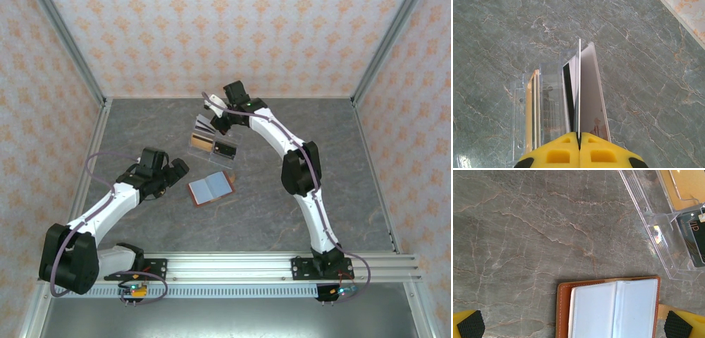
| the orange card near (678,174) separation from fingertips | 18.7cm |
